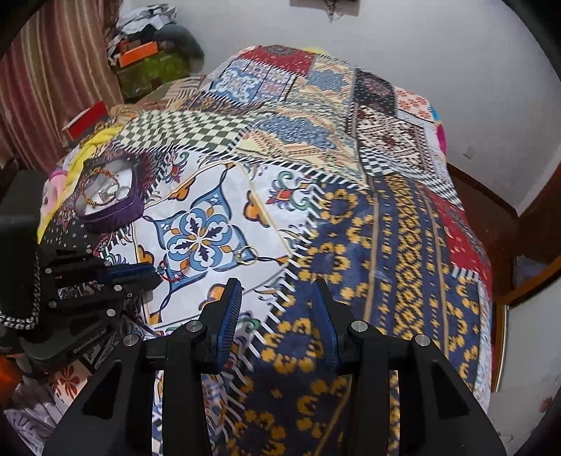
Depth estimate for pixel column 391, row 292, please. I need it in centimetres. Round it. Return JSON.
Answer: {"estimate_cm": 13}
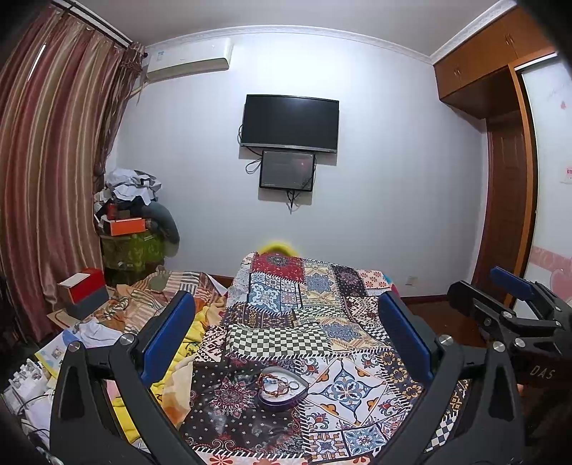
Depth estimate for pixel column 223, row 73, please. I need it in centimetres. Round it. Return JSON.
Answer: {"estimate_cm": 149}
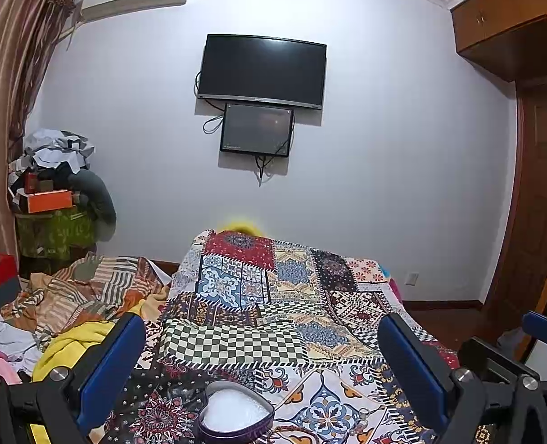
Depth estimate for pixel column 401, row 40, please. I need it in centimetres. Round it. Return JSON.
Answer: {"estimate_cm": 148}
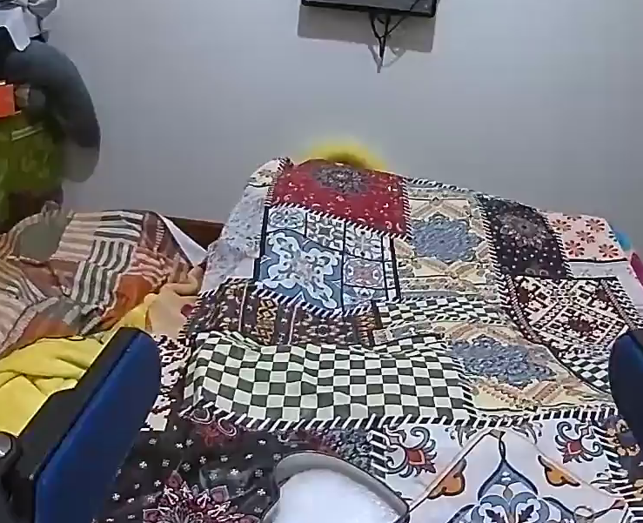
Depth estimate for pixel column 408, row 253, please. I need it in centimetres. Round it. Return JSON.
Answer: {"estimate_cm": 87}
